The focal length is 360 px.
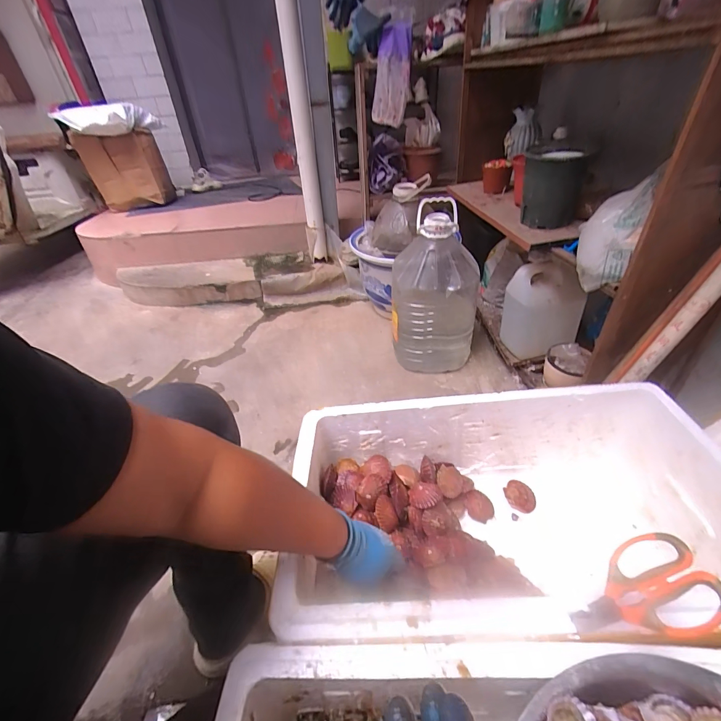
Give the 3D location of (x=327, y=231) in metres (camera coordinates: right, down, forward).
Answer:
(-0.146, -0.571, 1.590)

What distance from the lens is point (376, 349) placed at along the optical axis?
4.592 feet

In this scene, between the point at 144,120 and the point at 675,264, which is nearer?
the point at 675,264

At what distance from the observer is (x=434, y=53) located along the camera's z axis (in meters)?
1.257

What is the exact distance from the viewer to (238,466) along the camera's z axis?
345 mm

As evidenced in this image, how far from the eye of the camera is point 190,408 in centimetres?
41.4

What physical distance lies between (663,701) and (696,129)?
74.0 centimetres

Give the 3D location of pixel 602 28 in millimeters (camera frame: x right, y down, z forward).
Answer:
(436, -600, 649)

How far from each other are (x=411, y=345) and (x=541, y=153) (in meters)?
0.604

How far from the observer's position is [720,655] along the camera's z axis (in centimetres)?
39.7

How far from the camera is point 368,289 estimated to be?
1.454 metres

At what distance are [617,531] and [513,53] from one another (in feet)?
3.733

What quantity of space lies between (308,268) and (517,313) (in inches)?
40.01

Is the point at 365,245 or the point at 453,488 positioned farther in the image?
the point at 365,245

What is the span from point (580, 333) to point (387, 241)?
67.5cm

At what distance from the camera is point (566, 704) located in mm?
369

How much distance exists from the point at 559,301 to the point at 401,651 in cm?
84.9

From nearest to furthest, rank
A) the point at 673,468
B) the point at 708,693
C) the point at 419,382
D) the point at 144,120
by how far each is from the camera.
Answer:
the point at 708,693 → the point at 673,468 → the point at 419,382 → the point at 144,120

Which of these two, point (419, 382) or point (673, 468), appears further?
point (419, 382)

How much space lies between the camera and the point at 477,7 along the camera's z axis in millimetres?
1118

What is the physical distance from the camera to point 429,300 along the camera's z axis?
1.035m

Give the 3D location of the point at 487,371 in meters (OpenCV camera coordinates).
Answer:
(0.419, 0.036, 1.190)

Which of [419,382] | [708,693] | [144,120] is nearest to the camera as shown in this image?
[708,693]
